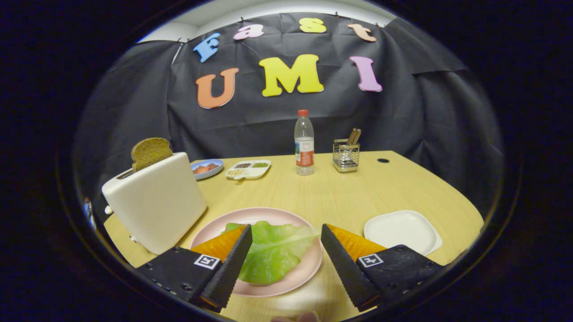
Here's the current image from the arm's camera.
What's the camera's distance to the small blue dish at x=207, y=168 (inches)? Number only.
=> 21.4
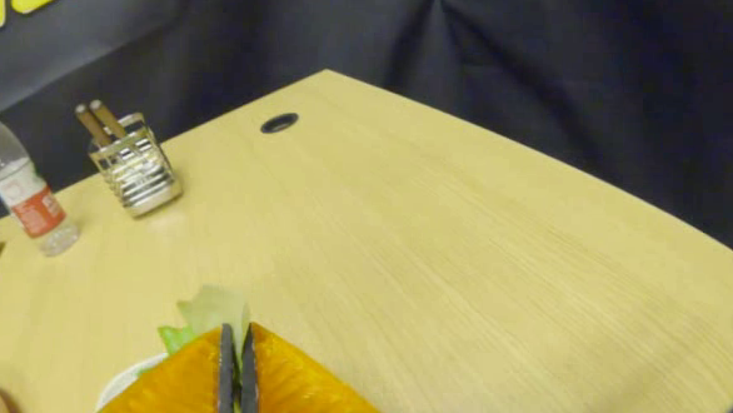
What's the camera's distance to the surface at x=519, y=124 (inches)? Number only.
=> 31.2
